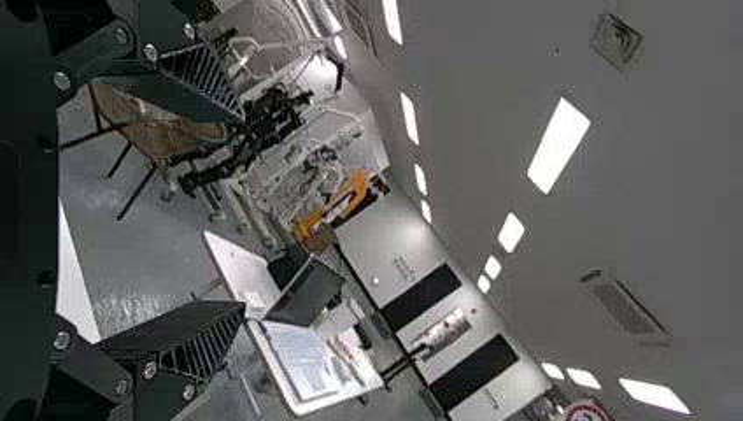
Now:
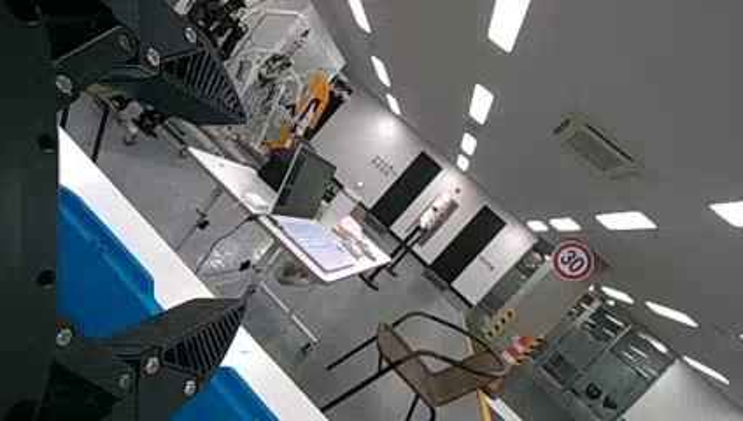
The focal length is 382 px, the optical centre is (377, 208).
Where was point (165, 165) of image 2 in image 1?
[191, 226]
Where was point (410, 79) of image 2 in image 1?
[447, 194]
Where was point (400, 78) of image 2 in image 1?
[436, 190]
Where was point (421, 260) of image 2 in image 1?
[421, 377]
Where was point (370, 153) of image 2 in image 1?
[393, 253]
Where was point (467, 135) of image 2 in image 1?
[492, 259]
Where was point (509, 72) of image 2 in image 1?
[544, 212]
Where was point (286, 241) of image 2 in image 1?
[269, 355]
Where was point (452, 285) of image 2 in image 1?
[449, 413]
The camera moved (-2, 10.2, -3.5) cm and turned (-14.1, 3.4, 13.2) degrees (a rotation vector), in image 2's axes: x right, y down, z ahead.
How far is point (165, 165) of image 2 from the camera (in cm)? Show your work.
Match in image 1: (191, 226)
Lens distortion: small
With the camera's turn undone = (191, 226) rotated by (14.1, -3.4, -13.2) degrees = (160, 178)
Disparity in y = 178 − 165 = 13 px
Pixels from centre = 178 − 208 = -30 px
Depth = (focal length × move down − pixels from centre × move ahead) ÷ disparity = (382 × 10.2 − (-30) × (-3.5)) ÷ 13 = (3896.4 − 105) ÷ 13 = 3791.4 ÷ 13 = 291.6 cm
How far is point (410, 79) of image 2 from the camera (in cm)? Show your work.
Match in image 1: (447, 194)
Lens distortion: small
With the camera's turn undone = (447, 194) rotated by (14.1, -3.4, -13.2) degrees = (410, 85)
Disparity in y = 85 − 79 = 6 px, too small to triangulate
Depth by eye ≈ 661.3 cm
